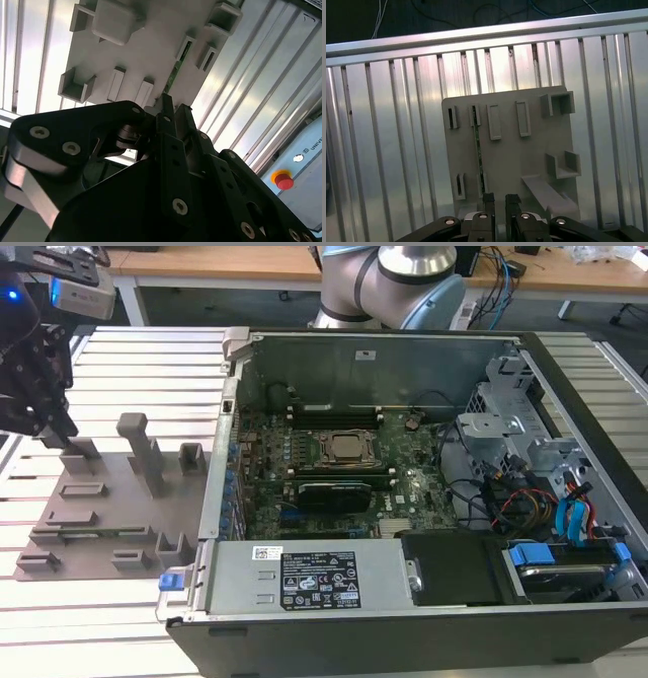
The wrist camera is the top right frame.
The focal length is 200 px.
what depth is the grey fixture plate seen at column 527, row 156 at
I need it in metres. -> 0.327 m
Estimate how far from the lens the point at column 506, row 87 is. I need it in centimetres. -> 33.1 cm
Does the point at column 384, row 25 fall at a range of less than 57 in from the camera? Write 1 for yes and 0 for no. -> 1
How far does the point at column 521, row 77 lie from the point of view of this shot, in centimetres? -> 33.1 cm
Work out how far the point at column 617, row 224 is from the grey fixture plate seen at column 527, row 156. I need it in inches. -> 7.8 in
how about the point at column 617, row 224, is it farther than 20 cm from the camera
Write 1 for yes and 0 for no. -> 1
